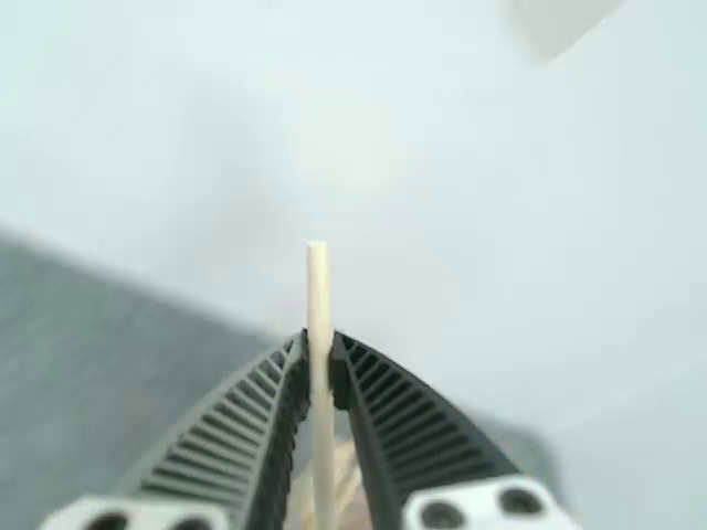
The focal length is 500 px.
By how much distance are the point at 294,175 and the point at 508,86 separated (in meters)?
0.165

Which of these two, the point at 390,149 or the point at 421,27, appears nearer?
the point at 421,27

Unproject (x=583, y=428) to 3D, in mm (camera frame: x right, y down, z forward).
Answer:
(344, 241, 742)

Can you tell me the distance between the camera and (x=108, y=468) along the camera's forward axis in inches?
13.66

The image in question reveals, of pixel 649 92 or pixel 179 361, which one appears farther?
pixel 179 361

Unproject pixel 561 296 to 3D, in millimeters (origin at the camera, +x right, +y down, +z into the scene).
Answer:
(219, 32, 522)

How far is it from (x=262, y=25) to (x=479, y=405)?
54.8 centimetres

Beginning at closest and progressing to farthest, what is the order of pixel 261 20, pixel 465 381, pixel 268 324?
pixel 261 20 → pixel 268 324 → pixel 465 381

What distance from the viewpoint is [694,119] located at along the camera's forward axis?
377 millimetres

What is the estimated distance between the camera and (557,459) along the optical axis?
0.751 meters

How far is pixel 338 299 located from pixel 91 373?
8.66 inches

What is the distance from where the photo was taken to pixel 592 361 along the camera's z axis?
62.2 centimetres

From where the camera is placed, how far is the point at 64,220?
39.2 cm

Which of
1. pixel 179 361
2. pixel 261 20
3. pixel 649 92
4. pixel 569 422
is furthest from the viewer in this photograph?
pixel 569 422

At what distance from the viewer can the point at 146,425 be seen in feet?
1.249

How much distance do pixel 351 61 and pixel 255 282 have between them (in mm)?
221

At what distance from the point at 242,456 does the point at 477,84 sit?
1.035 ft

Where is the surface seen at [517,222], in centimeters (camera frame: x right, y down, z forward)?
(14.5, -3.8, 43.8)

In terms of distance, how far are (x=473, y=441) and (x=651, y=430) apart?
728 mm

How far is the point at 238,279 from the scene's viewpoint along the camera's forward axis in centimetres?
45.6

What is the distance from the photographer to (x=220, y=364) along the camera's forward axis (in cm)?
45.7

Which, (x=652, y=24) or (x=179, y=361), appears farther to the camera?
(x=179, y=361)

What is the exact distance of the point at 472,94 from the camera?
0.345m
